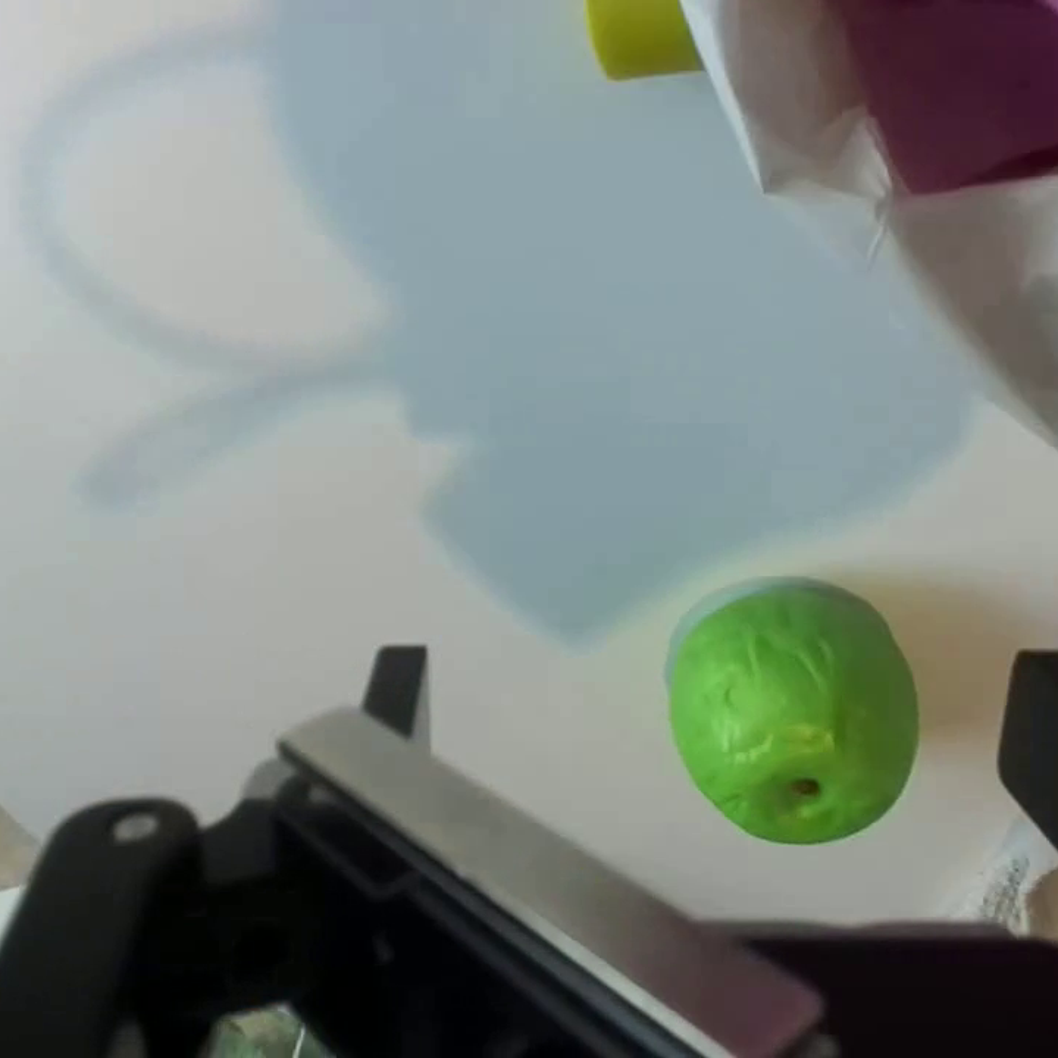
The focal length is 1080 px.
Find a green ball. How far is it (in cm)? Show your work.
Location: (789, 673)
Edge pixels: (793, 581), (793, 842)
Apparent size = 842 - 581 = 261 px
True size ~ 8.4 cm
Distance = focal length * true size / apparent size = 1080 * 8.4 / 261 = 34.8 cm
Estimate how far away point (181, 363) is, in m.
0.355
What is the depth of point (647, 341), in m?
0.330
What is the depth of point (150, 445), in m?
0.373
